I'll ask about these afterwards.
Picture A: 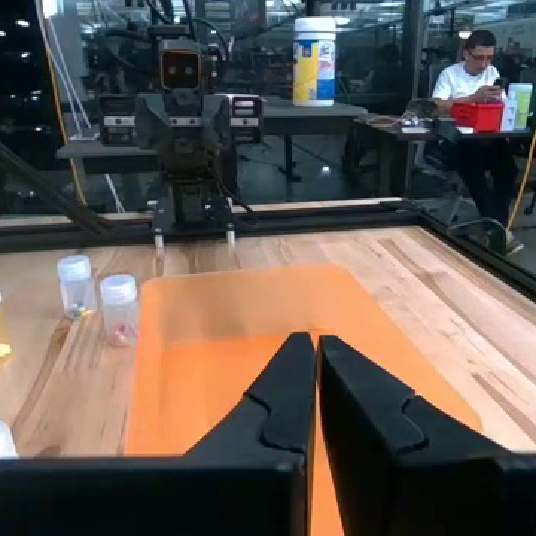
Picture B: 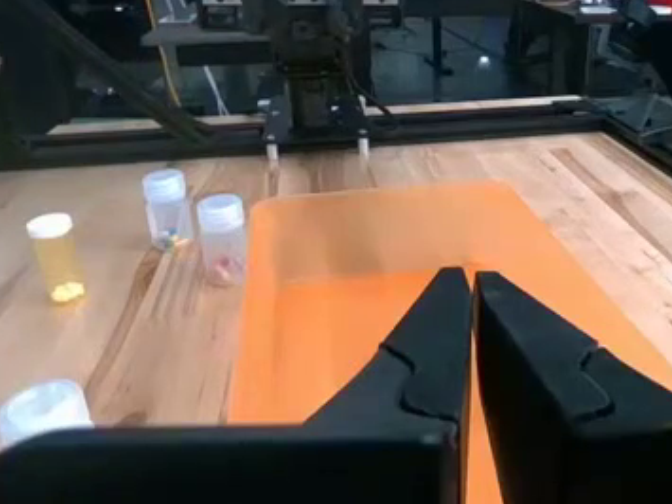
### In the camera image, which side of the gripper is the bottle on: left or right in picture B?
left

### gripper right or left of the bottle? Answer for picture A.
right

